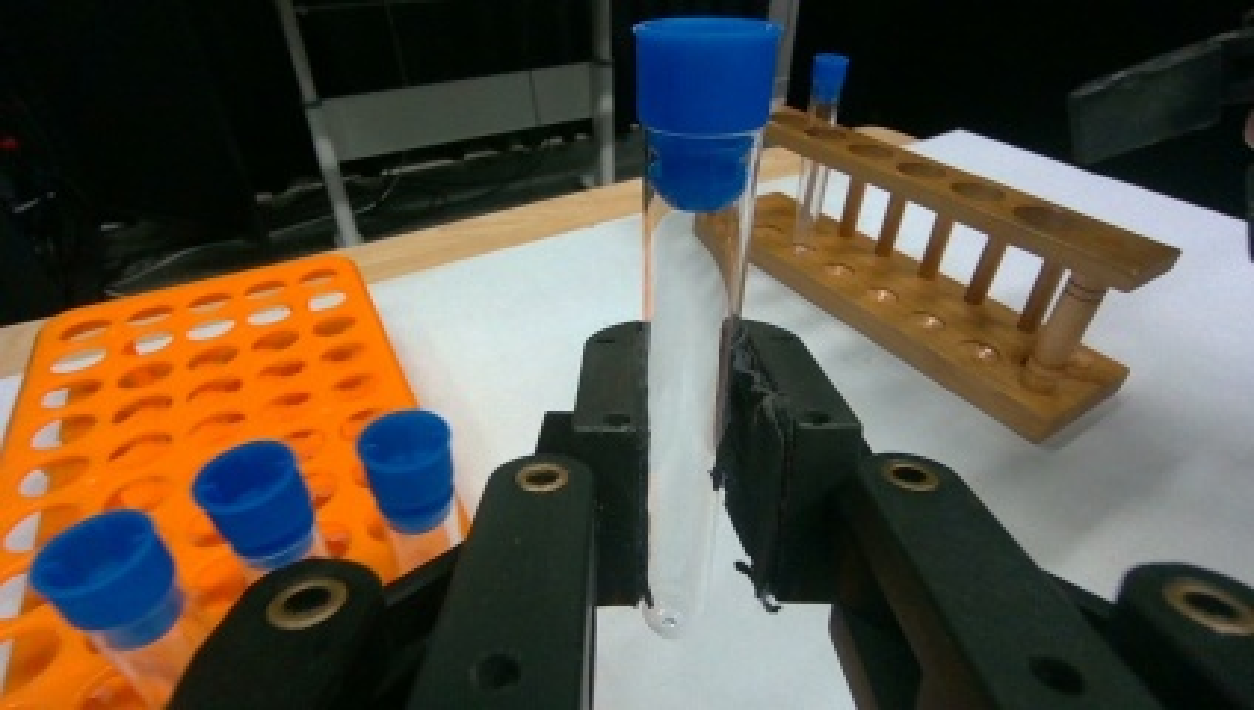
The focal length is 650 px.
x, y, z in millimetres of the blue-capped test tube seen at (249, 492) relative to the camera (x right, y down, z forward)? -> [-65, 23, 110]
